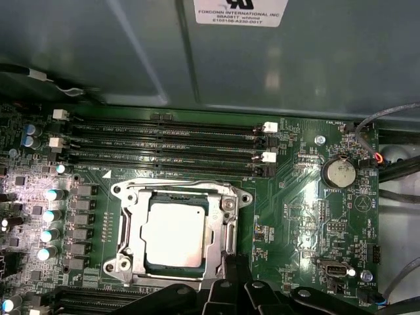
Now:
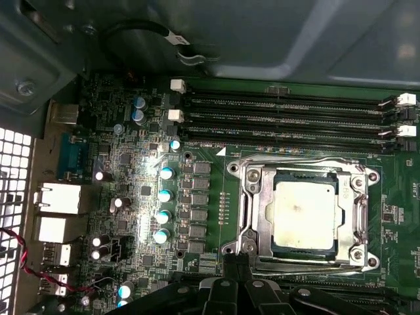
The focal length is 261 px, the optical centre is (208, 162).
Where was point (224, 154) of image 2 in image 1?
[109, 177]
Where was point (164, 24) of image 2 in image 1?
[21, 65]
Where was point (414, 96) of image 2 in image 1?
[275, 124]
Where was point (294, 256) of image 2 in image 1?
[166, 272]
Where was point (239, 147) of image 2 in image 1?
[123, 170]
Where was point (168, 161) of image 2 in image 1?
[59, 182]
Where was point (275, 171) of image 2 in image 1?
[150, 194]
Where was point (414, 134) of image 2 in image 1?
[273, 161]
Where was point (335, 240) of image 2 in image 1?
[204, 258]
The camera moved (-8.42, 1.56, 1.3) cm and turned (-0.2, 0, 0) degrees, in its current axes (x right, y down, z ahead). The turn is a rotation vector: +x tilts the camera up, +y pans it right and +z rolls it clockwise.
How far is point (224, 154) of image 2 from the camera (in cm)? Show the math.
Same point in image 1: (109, 177)
Lens distortion: small
With the camera's turn undone = (109, 177) rotated by (0.2, 0, 0) degrees = (109, 176)
Shift in x = 109 - 224 = -115 px
Pixels from centre = 109 - 208 = -99 px
Depth = (focal length · move right - pixels from centre · move ahead) / shift = (261 · (-8.42) - (-99) · 1.3) / (-115) = (-2197.62 - (-128.7)) / (-115) = -2068.92 / (-115) = 18.0 cm
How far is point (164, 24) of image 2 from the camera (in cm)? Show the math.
Same point in image 1: (21, 65)
Lens distortion: small
With the camera's turn undone = (21, 65) rotated by (0.2, 0, 0) degrees = (21, 64)
Shift in x = 21 - 164 = -143 px
Pixels from centre = 21 - 208 = -187 px
Depth = (focal length · move right - pixels from centre · move ahead) / shift = (261 · (-8.42) - (-187) · 1.3) / (-143) = (-2197.62 - (-243.1)) / (-143) = -1954.52 / (-143) = 13.7 cm
